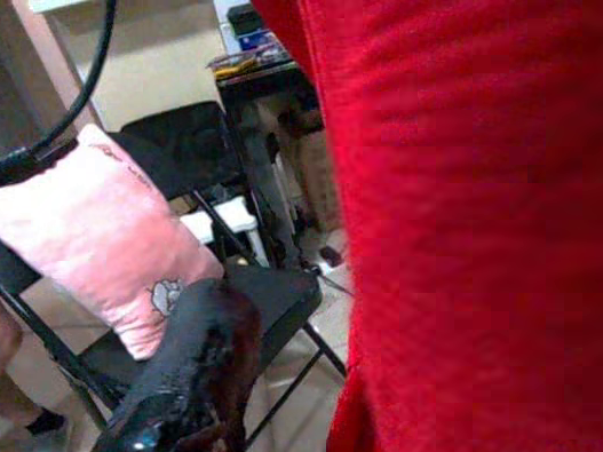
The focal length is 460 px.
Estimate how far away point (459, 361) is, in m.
0.073
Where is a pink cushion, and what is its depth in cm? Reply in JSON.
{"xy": [86, 235], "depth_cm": 75.4}
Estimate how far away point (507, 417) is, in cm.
7.1
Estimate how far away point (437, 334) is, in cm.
7.4
